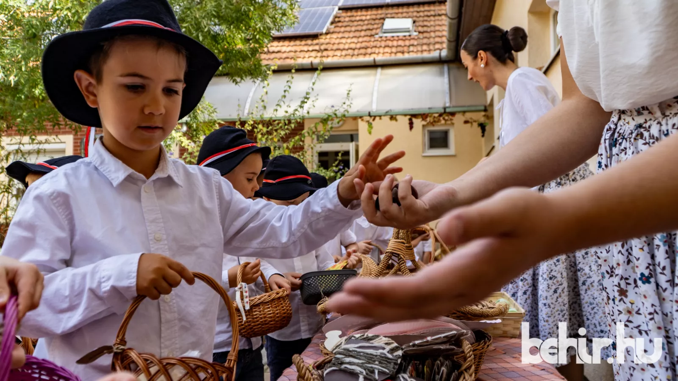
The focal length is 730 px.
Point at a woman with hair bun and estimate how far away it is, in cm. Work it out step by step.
Position in the image: (558, 273)
Endpoints: (495, 26), (582, 376)
Apparent size = √((582 - 495)² + (376 - 26)²) = 361 px
True size ≈ 123.3 cm
Depth = focal length · true size / apparent size = 730 · 123.3 / 361 = 249.3 cm
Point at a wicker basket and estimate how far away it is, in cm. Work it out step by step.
Position in the image: (169, 363)
Endpoints: (112, 360), (237, 342)
Apparent size = √((237 - 112)² + (360 - 342)²) = 126 px
True size ≈ 26.1 cm
Depth = focal length · true size / apparent size = 730 · 26.1 / 126 = 151.2 cm
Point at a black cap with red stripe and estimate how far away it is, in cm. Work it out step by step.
Position in the image: (37, 167)
Endpoints: (6, 173), (82, 157)
Apparent size = √((82 - 6)² + (173 - 157)²) = 78 px
True size ≈ 27.8 cm
Depth = focal length · true size / apparent size = 730 · 27.8 / 78 = 260.2 cm
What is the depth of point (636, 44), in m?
1.363
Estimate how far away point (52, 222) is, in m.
1.615
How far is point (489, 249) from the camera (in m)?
1.119
